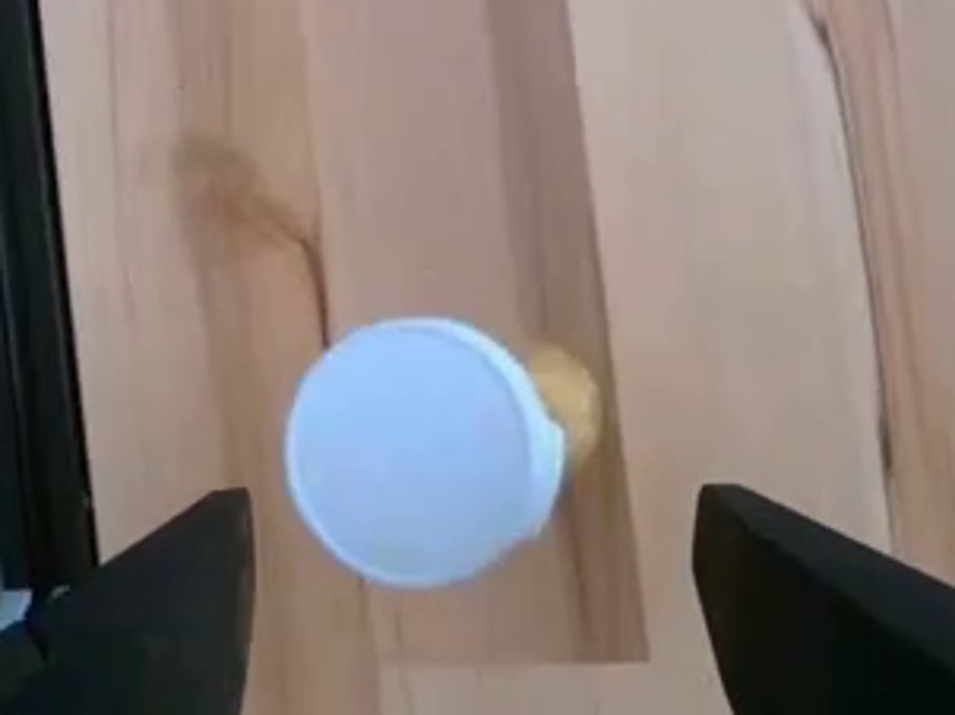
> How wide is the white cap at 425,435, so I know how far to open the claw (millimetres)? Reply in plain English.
Edge to edge, the white cap at 425,435 spans 27 mm.
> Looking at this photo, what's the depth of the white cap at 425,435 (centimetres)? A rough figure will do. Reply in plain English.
Looking through the camera, the white cap at 425,435 is about 10 cm away.
